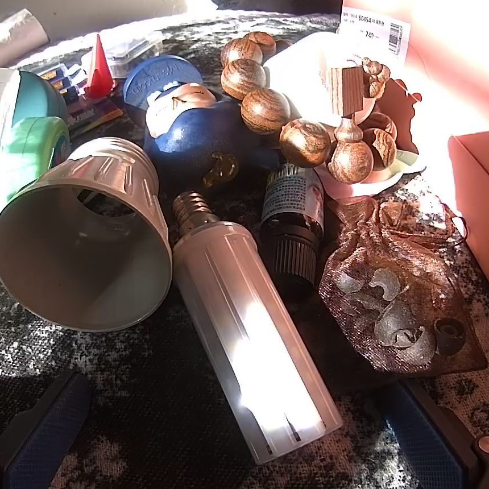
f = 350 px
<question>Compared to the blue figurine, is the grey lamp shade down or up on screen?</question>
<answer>down</answer>
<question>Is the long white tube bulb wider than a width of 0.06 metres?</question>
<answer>No.</answer>
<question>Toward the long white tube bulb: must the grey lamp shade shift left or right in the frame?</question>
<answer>right</answer>
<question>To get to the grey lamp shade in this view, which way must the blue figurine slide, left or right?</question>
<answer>left</answer>
